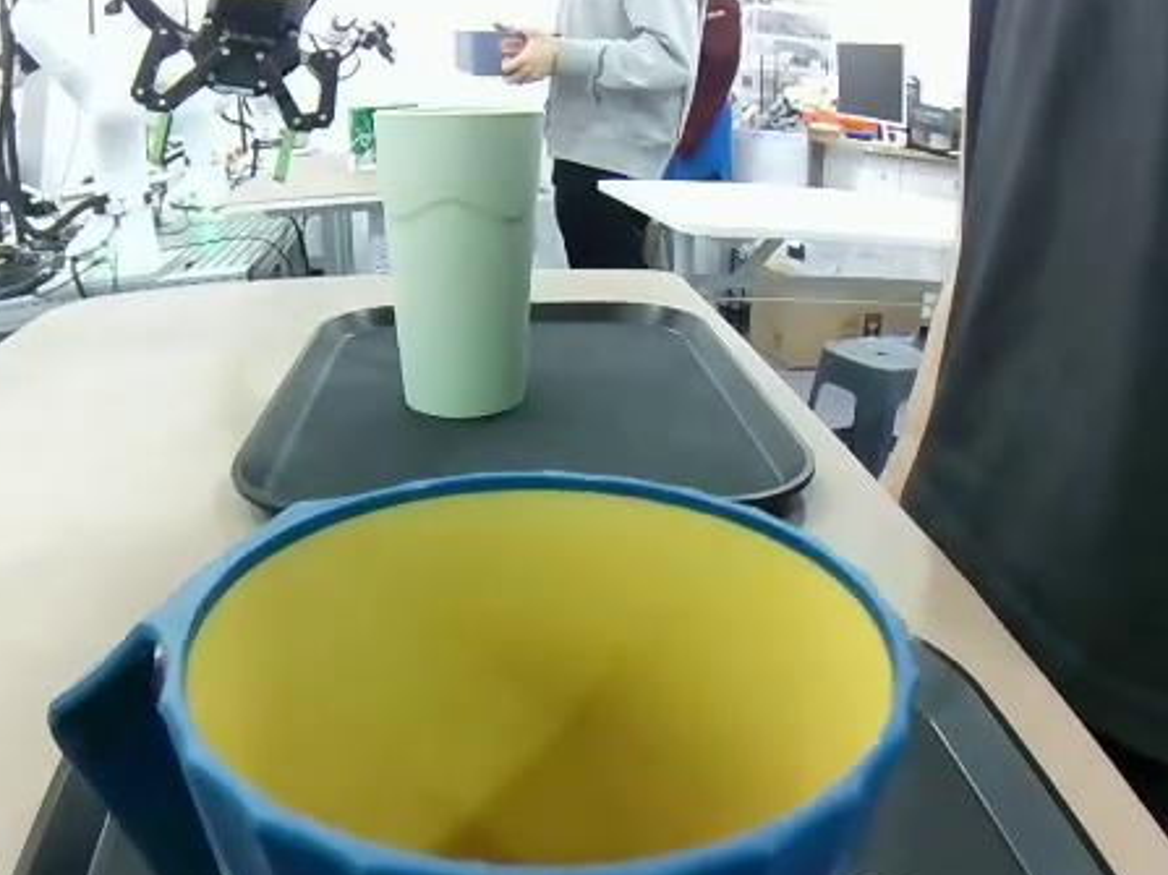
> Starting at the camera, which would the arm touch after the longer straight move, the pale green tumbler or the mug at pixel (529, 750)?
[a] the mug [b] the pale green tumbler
b
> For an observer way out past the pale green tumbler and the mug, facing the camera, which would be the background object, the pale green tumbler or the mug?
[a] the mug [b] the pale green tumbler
a
